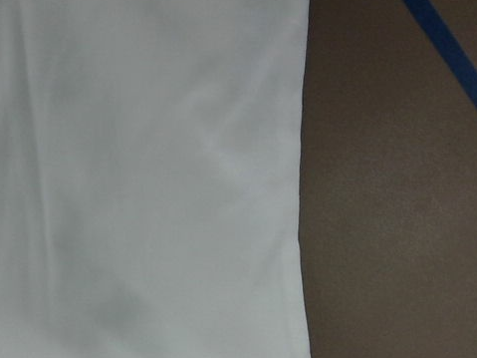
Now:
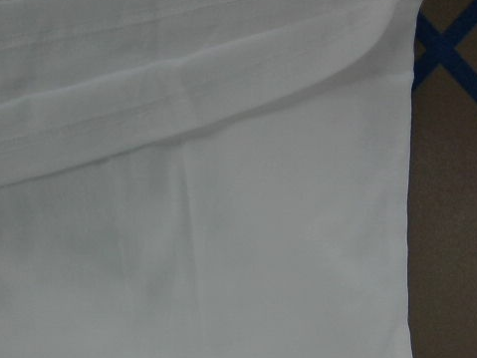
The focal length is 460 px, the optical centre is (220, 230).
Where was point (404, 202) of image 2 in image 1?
[298, 93]
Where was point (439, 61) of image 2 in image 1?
out of view
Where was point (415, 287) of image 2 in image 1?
[305, 199]
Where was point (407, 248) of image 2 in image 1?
[299, 150]
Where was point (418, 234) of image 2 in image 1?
[312, 134]
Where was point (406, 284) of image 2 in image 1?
[295, 194]
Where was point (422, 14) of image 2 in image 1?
out of view
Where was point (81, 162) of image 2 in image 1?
out of view
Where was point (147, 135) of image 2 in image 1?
out of view
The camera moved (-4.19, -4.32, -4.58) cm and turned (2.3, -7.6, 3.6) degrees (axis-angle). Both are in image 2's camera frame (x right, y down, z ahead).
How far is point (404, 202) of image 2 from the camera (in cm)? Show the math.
In image 1: (298, 93)
Lens distortion: small
Without the rotation = (298, 93) rotated by (-2.3, 7.6, -3.6) degrees = (353, 102)
Disparity in y = 102 - 202 = -100 px
Pixels from centre = 102 - 230 = -128 px
Depth = (focal length * move down - pixels from centre * move ahead) / disparity = (460 * (-4.32) - (-128) * (-4.58)) / (-100) = (-1987.2 - 586.24) / (-100) = -2573.44 / (-100) = 25.7 cm
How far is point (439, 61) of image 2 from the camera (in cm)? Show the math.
In image 1: out of view, so can't triangulate
Depth by eye ≈ 24.2 cm
